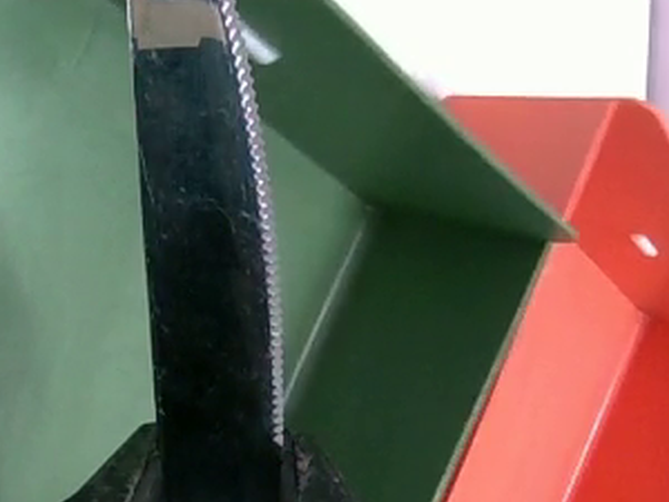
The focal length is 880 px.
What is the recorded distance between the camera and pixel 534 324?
33.8cm

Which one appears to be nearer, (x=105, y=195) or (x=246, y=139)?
(x=246, y=139)

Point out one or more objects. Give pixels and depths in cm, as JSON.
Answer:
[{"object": "serrated metal knife", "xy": [210, 253], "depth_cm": 11.5}]

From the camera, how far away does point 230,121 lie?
0.368 ft

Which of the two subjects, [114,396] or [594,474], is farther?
[594,474]

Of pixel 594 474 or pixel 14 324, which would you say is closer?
pixel 14 324

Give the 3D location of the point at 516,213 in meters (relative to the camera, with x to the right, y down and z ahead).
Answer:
(0.044, -0.009, 0.221)

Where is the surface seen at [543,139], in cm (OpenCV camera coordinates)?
(5.6, -2.9, 24.6)

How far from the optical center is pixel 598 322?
0.370 meters

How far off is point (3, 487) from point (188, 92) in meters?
0.123

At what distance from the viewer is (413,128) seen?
7.51 inches

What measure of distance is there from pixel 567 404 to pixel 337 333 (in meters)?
0.152

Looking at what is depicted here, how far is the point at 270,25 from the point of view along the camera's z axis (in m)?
0.169

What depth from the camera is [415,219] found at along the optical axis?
0.834 ft

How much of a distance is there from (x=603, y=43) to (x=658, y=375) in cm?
14.3

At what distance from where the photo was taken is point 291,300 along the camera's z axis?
0.804 ft

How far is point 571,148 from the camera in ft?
0.780

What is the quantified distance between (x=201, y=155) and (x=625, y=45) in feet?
0.911
